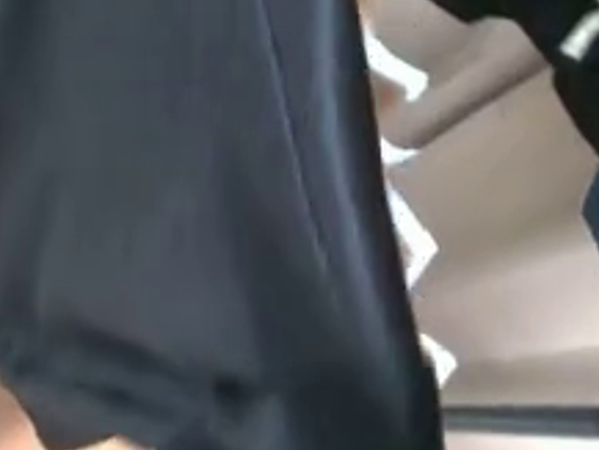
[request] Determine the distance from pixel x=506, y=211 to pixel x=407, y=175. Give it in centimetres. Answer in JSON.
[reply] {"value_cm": 29.9}
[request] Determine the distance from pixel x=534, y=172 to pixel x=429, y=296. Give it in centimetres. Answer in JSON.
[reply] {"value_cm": 33.9}
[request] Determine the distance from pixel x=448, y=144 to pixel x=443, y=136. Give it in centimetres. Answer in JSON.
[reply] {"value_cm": 1.8}
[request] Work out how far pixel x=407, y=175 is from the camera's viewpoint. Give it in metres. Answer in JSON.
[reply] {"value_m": 1.453}
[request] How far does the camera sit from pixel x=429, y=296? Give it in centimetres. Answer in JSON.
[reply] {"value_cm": 138.9}
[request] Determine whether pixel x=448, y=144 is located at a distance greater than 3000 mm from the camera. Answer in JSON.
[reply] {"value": false}
